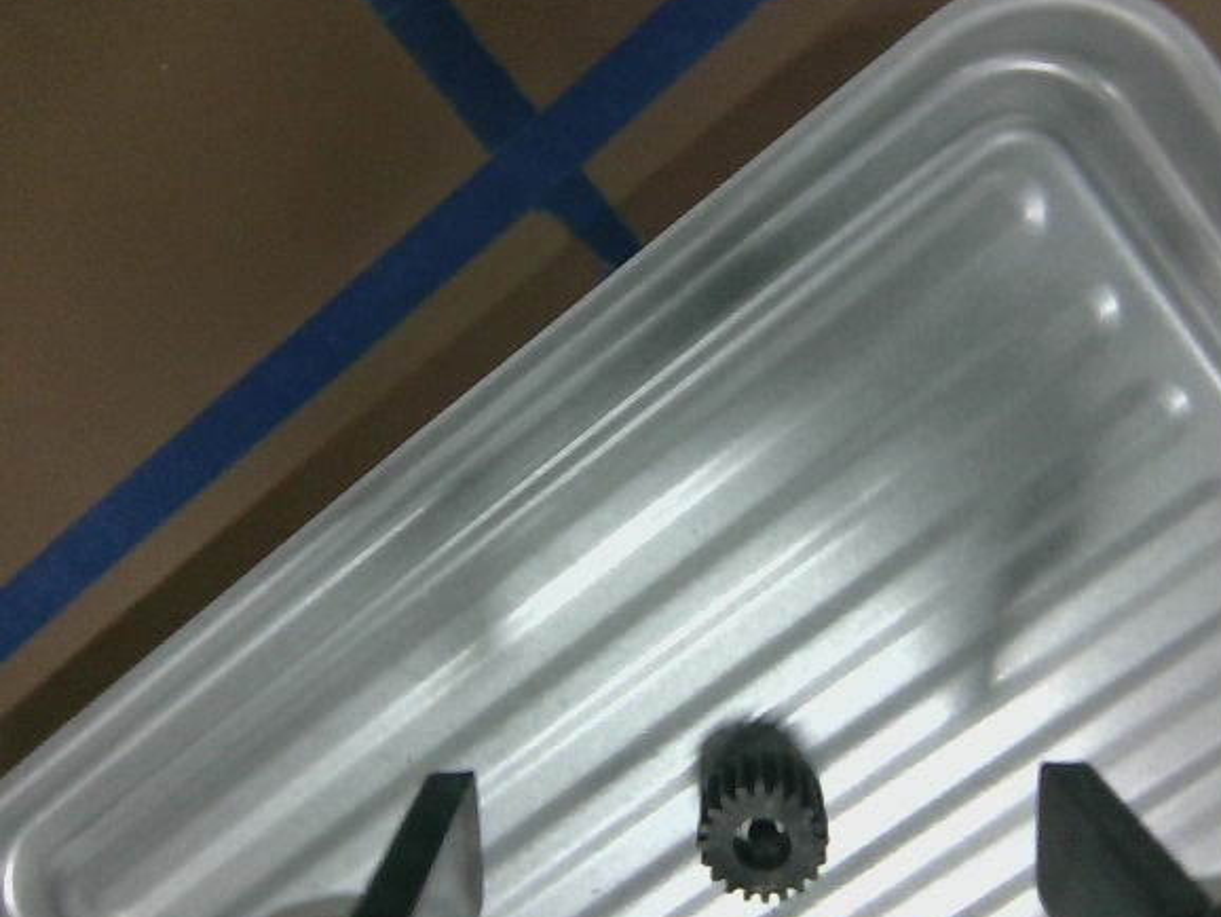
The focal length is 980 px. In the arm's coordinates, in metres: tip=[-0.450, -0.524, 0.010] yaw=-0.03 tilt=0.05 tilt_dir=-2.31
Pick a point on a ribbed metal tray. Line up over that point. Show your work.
Ribbed metal tray: pixel (936, 457)
Spot straight below the gripper: (754, 802)
Gap right in the image ≈ 0.029 m
Gap up in the image ≈ 0.056 m
Image right, in the arm's axes = (cos(yaw), sin(yaw)) = (cos(-0.03), sin(-0.03)) = (1.000, -0.030)
Image up, in the arm's axes = (-sin(yaw), cos(yaw)) = (0.030, 1.000)
Move = gap right * image right + gap up * image up = 0.029 * (1.000, -0.030) + 0.056 * (0.030, 1.000) = (0.031, 0.055) m
Goal = tip + move = (-0.450, -0.524) + (0.031, 0.055) = (-0.419, -0.469) m
Length of the move = sqrt(0.031^2 + 0.055^2) = 0.063 m
Lined up before the move (within 0.02 m)? 0.063 >= 0.02, so no
